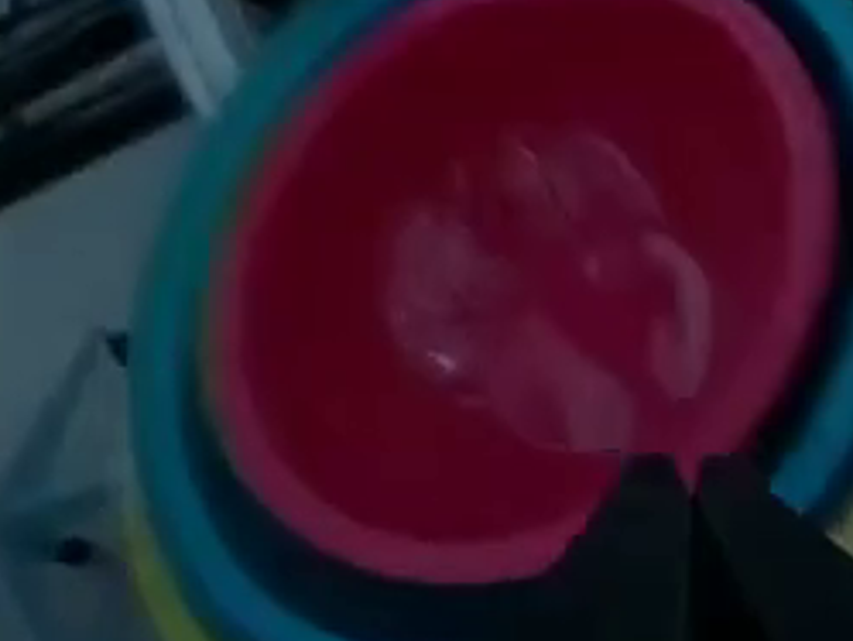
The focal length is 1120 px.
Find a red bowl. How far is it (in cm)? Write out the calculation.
Location: (522, 272)
Edges: (225, 443), (811, 81)
Size in pixels = sqrt((811 - 225)**2 + (443 - 81)**2) = 689 px
Real size ~ 11.7 cm
Depth = focal length * real size / size in pixels = 1120 * 11.7 / 689 = 19.0 cm
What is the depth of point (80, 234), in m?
1.796
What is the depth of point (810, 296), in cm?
16.6
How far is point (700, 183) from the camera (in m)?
0.193
